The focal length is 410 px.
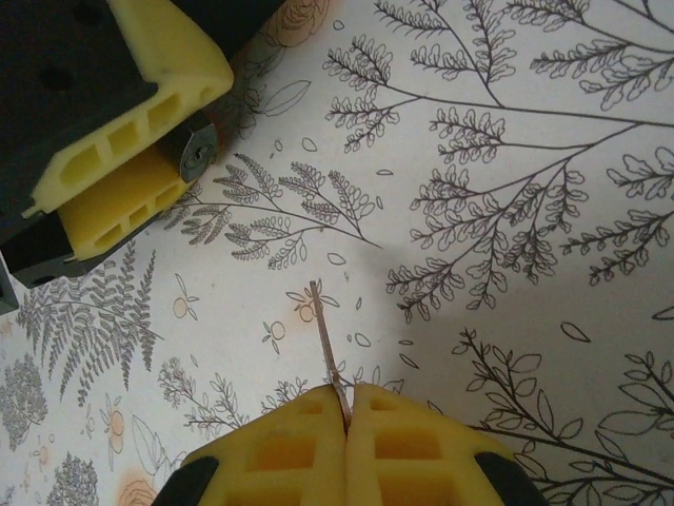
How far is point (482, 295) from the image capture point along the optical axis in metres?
0.092

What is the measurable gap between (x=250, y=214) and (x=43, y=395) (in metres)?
0.184

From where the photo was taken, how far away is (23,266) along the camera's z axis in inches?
4.44

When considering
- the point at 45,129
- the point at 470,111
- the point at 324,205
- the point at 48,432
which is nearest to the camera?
the point at 45,129

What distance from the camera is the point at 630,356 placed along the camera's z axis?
2.98 inches

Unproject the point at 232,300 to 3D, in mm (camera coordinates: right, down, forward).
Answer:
(-37, 17, 141)

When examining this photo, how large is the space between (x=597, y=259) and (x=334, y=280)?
2.52 inches

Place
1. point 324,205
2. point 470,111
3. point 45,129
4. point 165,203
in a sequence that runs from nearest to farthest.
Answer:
point 45,129
point 470,111
point 324,205
point 165,203

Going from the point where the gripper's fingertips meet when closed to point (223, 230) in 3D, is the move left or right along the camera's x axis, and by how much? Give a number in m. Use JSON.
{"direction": "left", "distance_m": 0.043}

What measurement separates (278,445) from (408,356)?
4.1cm

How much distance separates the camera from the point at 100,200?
12.3cm

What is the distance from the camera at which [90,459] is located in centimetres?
19.0

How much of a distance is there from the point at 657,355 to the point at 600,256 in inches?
0.79

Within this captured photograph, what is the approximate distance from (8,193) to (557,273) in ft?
0.360

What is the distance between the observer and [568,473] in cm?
8.0

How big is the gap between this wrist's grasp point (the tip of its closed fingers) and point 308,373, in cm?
2.8

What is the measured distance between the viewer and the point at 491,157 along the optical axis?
9.4 cm

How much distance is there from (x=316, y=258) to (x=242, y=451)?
2.50 inches

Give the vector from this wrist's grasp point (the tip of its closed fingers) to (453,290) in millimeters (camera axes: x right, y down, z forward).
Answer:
(25, -27, 3)

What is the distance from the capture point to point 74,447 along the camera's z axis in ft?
0.655

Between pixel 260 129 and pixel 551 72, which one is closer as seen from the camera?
pixel 551 72

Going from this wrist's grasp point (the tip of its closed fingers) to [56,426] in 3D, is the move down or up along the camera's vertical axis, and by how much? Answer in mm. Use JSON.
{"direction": "down", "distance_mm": 55}

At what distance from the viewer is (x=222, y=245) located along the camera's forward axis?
0.480ft

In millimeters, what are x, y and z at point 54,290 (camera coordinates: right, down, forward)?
(-160, 21, 228)

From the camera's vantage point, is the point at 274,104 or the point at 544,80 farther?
the point at 274,104

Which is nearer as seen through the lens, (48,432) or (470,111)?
(470,111)

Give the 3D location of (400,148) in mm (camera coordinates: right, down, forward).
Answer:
(16, -27, 108)
